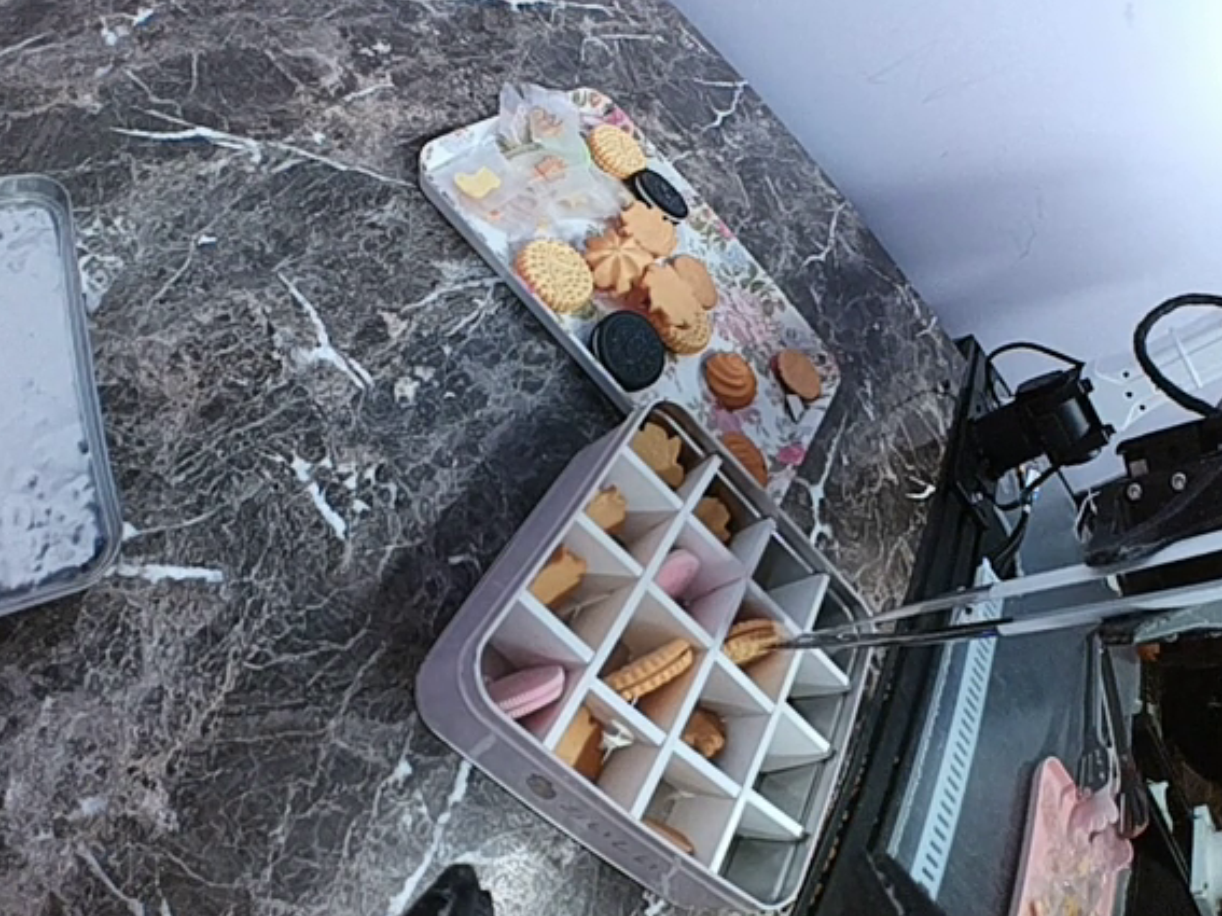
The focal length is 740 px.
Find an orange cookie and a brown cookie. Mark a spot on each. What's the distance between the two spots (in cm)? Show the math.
Orange cookie: at (731, 380), depth ≈ 46.8 cm
Brown cookie: at (645, 225), depth ≈ 46.4 cm
Difference across the image ≈ 11.8 cm
Depth difference = 46.8 - 46.4 = 0.4 cm
Straight-line distance = √(difference across the image² + depth difference²) = √(11.8² + 0.4²) = 11.8 cm
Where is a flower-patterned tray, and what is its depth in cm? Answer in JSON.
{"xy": [755, 322], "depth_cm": 52.8}
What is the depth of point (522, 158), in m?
0.41
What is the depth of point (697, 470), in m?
0.37
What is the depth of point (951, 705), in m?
0.52
